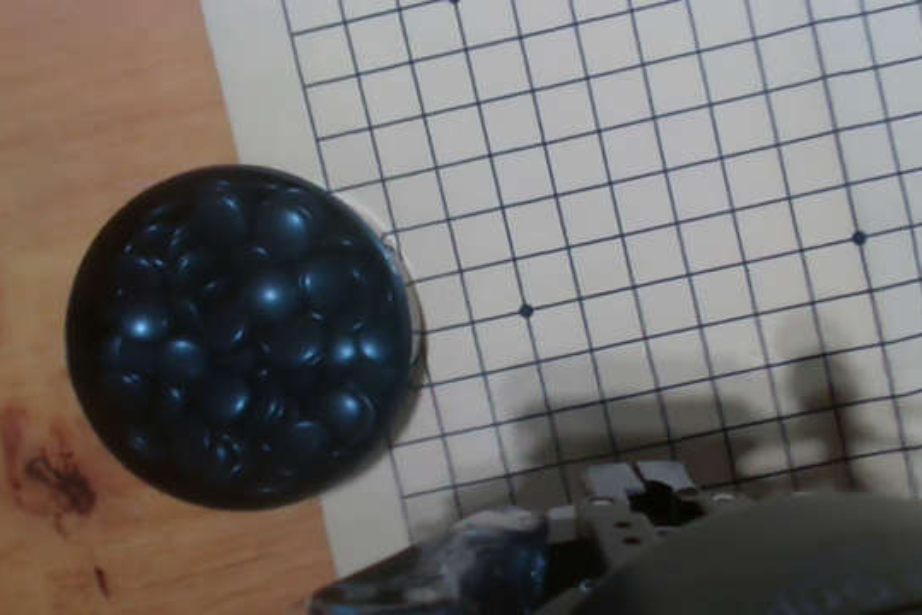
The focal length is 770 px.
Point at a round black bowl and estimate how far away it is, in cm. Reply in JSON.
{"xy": [241, 342], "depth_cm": 29.7}
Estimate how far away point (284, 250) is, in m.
0.292
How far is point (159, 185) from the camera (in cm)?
29.1
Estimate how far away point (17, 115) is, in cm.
33.5
